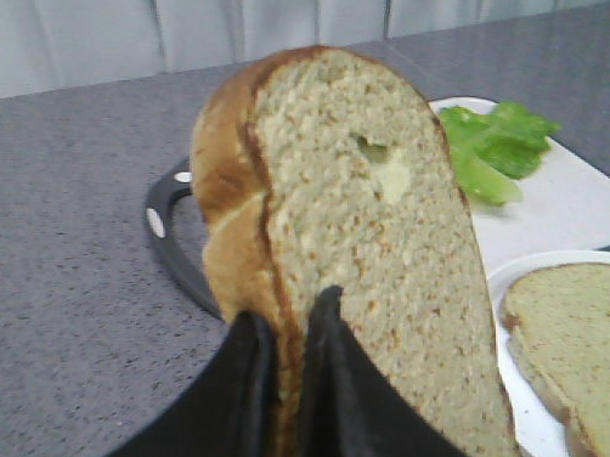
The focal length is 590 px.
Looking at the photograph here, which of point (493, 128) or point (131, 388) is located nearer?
point (131, 388)

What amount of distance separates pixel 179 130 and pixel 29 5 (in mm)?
193

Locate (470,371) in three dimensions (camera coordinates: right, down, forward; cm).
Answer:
(4.8, 4.1, 17.4)

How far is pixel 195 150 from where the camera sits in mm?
128

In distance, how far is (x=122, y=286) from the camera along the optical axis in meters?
0.394

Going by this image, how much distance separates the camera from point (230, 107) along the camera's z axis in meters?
0.123

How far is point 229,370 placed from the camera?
9.4 centimetres

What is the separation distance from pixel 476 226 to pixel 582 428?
178mm

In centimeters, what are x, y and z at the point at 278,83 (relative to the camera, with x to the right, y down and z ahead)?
(-0.6, -3.2, 13.0)

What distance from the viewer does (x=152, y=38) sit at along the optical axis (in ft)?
2.110

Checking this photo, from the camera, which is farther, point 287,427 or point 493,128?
point 493,128

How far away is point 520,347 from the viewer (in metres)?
0.329

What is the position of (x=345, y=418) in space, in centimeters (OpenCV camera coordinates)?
(0.6, 2.6, 8.1)

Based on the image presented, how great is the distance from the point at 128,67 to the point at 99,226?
0.896 feet

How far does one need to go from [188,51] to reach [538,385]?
51.4 cm

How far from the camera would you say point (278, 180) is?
0.403ft

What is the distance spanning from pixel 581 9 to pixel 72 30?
0.676 metres

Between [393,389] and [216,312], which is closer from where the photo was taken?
[393,389]

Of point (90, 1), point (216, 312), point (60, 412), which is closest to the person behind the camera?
point (60, 412)

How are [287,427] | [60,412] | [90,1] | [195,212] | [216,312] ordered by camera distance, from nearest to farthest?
[287,427] < [60,412] < [216,312] < [195,212] < [90,1]

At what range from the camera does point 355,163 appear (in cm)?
14.6

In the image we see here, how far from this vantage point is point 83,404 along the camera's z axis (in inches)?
12.66
